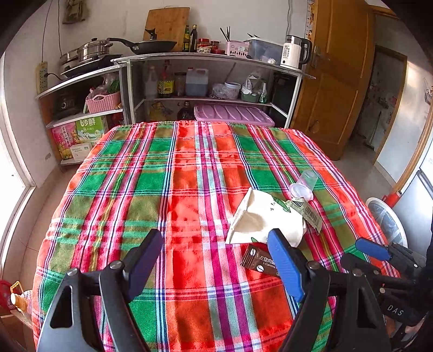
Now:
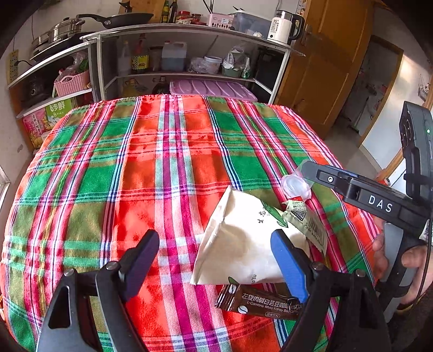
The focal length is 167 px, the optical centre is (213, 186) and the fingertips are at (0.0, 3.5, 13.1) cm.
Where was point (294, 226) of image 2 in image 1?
[294, 210]
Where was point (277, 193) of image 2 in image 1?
[285, 195]
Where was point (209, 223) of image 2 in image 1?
[237, 211]
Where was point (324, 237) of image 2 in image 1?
[319, 220]
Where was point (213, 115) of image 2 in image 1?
[237, 138]
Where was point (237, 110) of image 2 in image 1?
[256, 135]
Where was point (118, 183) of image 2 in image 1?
[169, 184]
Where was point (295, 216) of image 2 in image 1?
[294, 203]
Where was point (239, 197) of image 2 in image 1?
[257, 194]
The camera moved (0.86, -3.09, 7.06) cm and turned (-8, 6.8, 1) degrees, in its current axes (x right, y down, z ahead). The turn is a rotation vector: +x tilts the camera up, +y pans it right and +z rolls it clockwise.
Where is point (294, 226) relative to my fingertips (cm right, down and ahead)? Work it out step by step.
Same point in image 1: (294, 210)
Lens distortion: significant, but it mostly cancels in the depth
Without the rotation = (294, 210) rotated by (8, -6.8, -1) degrees = (270, 185)
Disparity in y = 185 − 226 = -41 px
Pixels from centre = 185 − 186 = -1 px
Depth = (focal length × move down − pixels from centre × move ahead) / disparity = (167 × (-3.09) − (-1) × 7.06) / (-41) = (-516.03 − (-7.06)) / (-41) = -508.97 / (-41) = 12.4 cm
Right of the camera ≈ 6.6 cm
Down from the camera ≈ 3.3 cm
From the fingertips = (right, down, depth) − fingertips = (6.6, 3.3, 12.4) − (0.0, 3.5, 13.1) = (6.6, -0.2, -0.7) cm
Is that point where the fingertips would close? no
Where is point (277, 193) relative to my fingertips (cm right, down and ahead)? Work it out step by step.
Same point in image 1: (285, 195)
Lens distortion: small
Without the rotation = (285, 195) rotated by (8, -6.8, -1) degrees = (263, 171)
Disparity in y = 171 − 193 = -22 px
Pixels from centre = 171 − 186 = -15 px
Depth = (focal length × move down − pixels from centre × move ahead) / disparity = (167 × (-3.09) − (-15) × 7.06) / (-22) = (-516.03 − (-105.9)) / (-22) = -410.13 / (-22) = 18.6 cm
Right of the camera ≈ 7.5 cm
Down from the camera ≈ 0.9 cm
From the fingertips = (right, down, depth) − fingertips = (7.5, 0.9, 18.6) − (0.0, 3.5, 13.1) = (7.5, -2.6, 5.5) cm
Is that point where the fingertips would close? no
